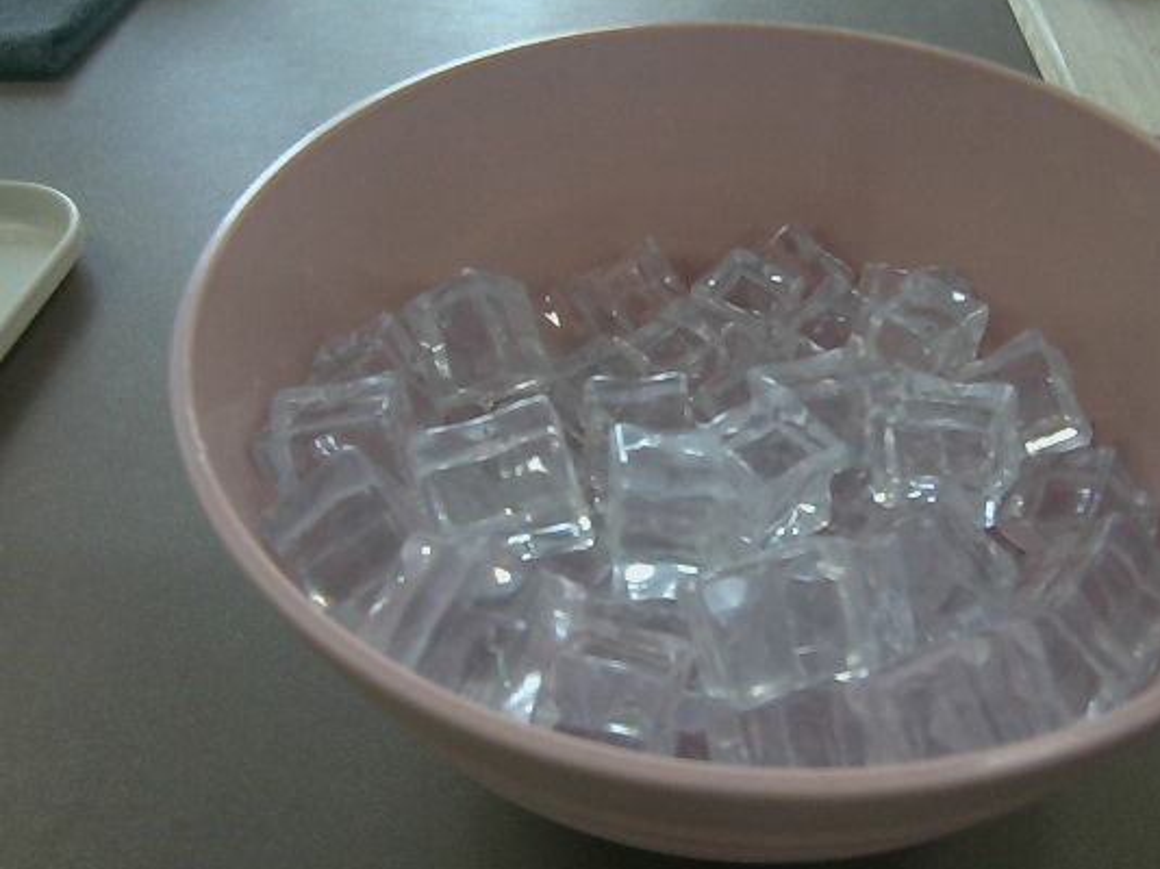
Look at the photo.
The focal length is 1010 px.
Give me the range from the camera to the ice at x=494, y=474.
1: 19.2 cm 2: 12.9 cm
Answer: 1
Any idea how wide the ice at x=494, y=474 is?
1: 2.8 cm 2: 4.9 cm 3: 8.4 cm 4: 14.4 cm
Answer: 1
